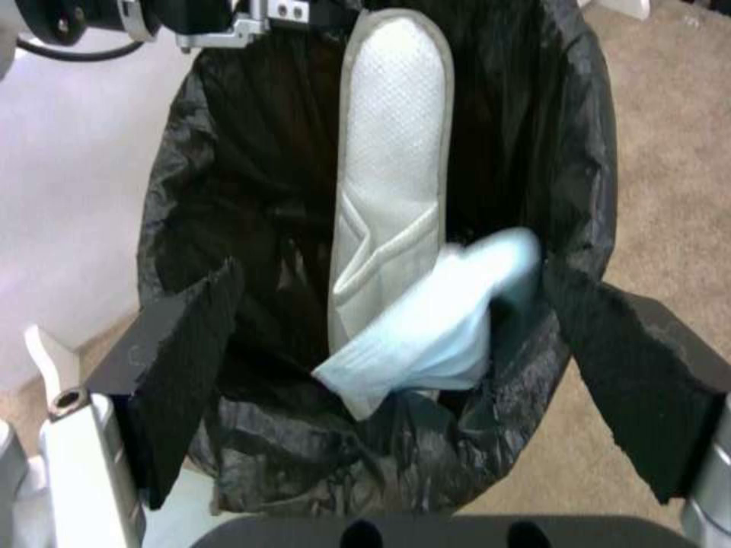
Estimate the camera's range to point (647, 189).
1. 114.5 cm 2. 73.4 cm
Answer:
2.
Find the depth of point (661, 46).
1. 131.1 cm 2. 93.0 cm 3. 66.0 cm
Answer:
2.
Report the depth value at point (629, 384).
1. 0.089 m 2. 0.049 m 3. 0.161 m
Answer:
1.
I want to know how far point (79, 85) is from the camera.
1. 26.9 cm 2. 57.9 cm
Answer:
2.
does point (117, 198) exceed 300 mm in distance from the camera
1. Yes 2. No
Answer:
1.
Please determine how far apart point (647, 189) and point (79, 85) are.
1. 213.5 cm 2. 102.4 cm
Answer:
2.
